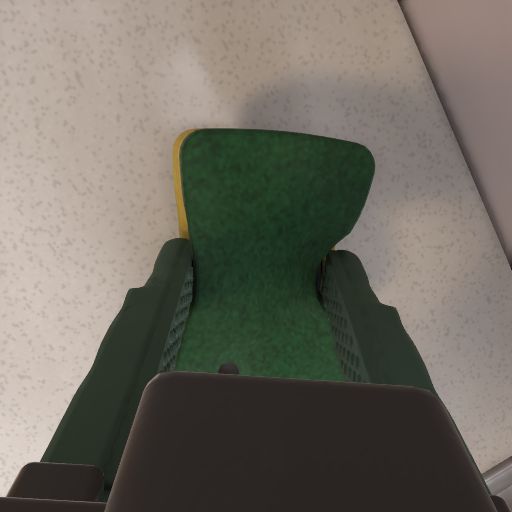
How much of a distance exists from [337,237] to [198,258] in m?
0.05

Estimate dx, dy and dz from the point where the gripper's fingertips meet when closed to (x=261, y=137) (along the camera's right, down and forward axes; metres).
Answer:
(0.000, -0.040, -0.023)

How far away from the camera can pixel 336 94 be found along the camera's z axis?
8.47 inches

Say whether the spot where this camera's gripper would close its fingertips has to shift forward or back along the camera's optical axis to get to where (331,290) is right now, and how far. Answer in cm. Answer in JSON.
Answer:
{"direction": "back", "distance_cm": 2.0}

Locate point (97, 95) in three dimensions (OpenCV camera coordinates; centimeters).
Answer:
(-6.6, -6.7, 20.0)

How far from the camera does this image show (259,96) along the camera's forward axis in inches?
8.28

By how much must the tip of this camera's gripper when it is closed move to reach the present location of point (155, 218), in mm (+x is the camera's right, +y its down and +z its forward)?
(-47, -21, 49)

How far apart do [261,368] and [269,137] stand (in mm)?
80

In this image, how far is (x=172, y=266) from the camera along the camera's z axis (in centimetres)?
14.3

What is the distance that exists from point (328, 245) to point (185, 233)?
2.02 inches

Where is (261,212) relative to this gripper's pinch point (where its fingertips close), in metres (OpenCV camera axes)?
(0.000, -0.017, -0.016)

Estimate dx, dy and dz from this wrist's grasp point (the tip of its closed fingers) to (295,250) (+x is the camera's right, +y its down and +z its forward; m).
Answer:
(0.012, -0.005, -0.010)

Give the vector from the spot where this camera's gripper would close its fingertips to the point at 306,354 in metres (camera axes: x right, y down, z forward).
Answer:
(0.017, 0.032, 0.002)

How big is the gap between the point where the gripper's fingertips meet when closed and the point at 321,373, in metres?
0.04

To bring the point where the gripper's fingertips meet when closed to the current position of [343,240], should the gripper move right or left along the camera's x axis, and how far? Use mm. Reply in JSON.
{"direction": "right", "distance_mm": 42}

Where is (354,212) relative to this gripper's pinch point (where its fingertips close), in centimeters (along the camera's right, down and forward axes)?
(3.1, -1.8, -1.2)

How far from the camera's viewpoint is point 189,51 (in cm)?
20.1

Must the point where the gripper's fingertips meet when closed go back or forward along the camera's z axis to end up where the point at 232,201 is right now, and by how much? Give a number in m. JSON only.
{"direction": "back", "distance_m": 0.020}

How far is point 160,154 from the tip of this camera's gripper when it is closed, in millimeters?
77

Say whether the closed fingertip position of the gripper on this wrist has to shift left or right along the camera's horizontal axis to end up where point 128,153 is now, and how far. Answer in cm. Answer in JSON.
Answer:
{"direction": "left", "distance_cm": 5.7}
